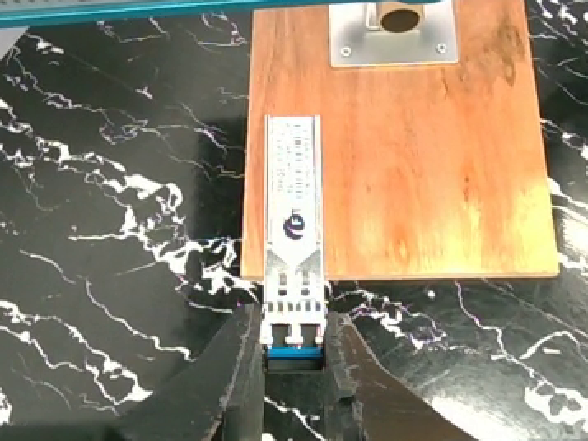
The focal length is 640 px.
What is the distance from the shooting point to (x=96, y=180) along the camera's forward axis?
0.509 m

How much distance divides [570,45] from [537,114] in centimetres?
8.0

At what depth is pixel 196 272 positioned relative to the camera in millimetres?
473

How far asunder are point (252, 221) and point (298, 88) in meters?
0.117

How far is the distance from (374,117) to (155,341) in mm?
233

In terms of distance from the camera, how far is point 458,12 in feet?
1.714

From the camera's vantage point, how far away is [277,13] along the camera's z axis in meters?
0.538

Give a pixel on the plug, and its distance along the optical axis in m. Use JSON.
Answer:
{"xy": [292, 218], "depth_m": 0.144}

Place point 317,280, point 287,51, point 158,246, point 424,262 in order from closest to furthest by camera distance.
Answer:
point 317,280
point 424,262
point 158,246
point 287,51

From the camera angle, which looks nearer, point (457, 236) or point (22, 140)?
point (457, 236)

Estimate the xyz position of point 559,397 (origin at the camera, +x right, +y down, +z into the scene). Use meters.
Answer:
(0.177, 0.118, 0.418)

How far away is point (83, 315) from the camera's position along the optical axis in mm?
468

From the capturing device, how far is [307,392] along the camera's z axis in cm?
43.4

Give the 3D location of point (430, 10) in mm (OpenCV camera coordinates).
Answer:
(110, -169, 521)

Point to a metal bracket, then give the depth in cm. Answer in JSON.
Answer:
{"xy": [394, 28], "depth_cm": 47.4}

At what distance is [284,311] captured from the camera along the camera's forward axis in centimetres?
13.6

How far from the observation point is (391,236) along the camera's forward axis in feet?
1.497

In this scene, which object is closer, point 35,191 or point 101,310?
point 101,310
